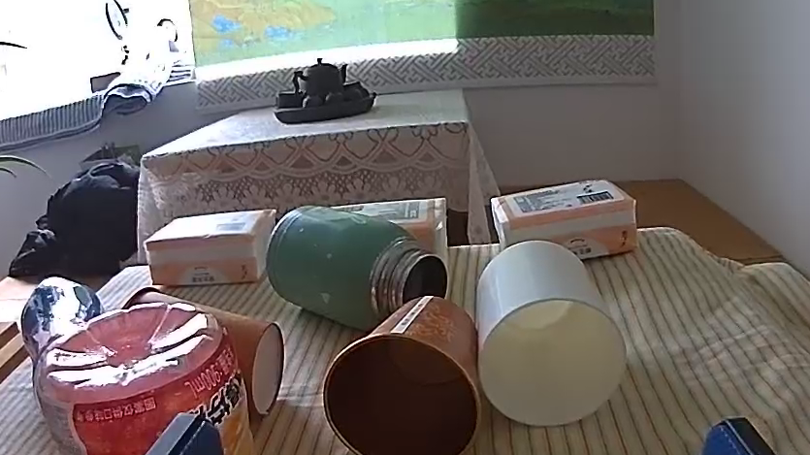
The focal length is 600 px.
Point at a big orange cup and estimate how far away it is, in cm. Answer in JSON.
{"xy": [400, 393], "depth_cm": 28.9}
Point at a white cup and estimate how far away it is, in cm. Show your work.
Position in the image: (551, 349)
Endpoints: (478, 335), (619, 329)
Apparent size = sqrt((619 - 478)**2 + (335 - 329)**2) = 141 px
True size ~ 7.0 cm
Depth = focal length * true size / apparent size = 600 * 7.0 / 141 = 29.8 cm
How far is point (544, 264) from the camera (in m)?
0.326
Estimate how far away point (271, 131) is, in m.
1.274
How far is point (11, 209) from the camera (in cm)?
189.8
